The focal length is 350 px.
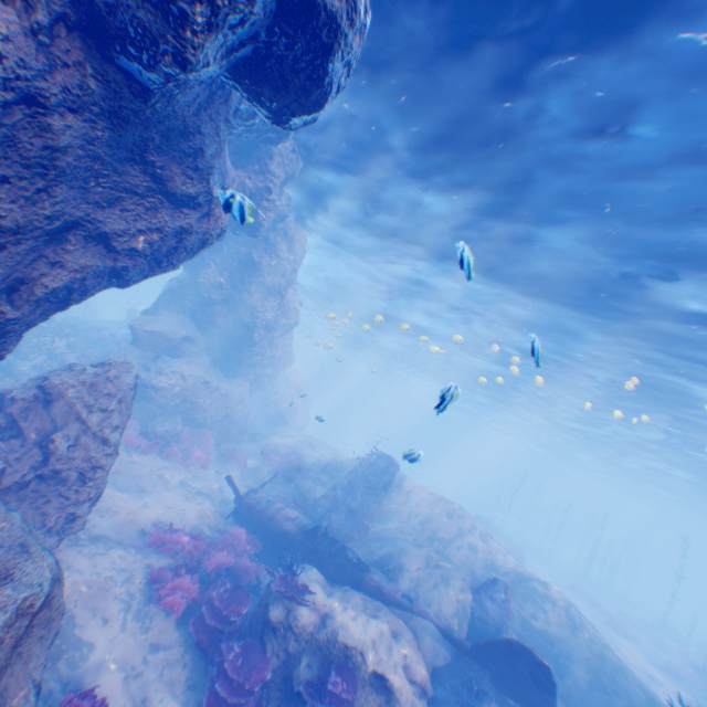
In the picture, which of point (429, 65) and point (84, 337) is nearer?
point (429, 65)

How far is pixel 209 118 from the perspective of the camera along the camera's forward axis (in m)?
6.33

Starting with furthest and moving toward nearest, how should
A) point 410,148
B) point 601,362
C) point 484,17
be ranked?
point 601,362
point 410,148
point 484,17

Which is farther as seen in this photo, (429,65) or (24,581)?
(429,65)

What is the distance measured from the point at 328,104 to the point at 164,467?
562 inches

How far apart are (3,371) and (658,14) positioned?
21072mm

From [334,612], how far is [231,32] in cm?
1086

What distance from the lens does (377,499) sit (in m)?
15.0

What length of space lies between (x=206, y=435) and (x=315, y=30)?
1785 centimetres

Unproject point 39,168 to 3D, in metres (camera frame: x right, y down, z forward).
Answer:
(-4.16, -2.45, 4.68)

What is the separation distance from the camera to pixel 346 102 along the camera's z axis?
10086 millimetres

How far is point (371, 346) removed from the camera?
4122 cm

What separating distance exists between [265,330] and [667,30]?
18021mm

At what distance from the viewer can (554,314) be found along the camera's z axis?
610 inches

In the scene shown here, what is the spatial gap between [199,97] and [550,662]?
15.8m

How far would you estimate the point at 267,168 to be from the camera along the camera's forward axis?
1234cm

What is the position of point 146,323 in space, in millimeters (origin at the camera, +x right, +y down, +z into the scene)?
(-10007, -1468, 17078)

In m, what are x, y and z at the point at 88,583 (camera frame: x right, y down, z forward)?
(-5.64, 4.91, 7.54)

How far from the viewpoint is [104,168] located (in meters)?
5.54

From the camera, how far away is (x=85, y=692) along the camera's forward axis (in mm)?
5926

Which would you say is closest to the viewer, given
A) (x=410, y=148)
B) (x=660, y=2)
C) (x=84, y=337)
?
(x=660, y=2)

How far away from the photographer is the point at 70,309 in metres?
28.1

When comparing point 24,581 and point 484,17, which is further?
point 484,17
